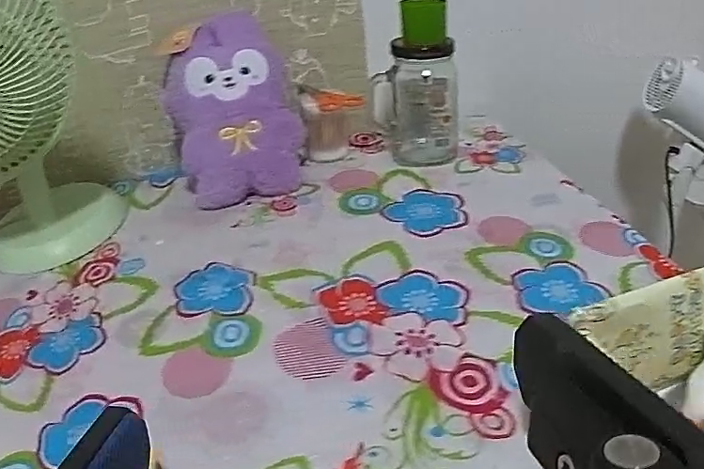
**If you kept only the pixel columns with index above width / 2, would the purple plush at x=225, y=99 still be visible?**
no

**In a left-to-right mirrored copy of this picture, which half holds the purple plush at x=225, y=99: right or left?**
right

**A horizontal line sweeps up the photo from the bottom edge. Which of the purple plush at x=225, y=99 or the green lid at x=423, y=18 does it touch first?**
the purple plush

